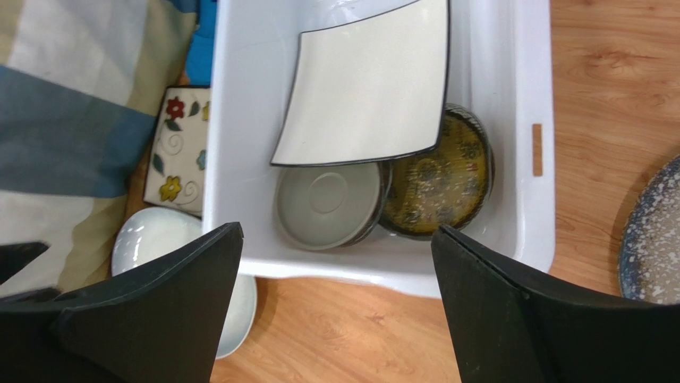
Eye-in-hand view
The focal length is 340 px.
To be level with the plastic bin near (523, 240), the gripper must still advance 4.3 cm.
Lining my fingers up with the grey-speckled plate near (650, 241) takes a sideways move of 28.9 cm right.
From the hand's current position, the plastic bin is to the right.
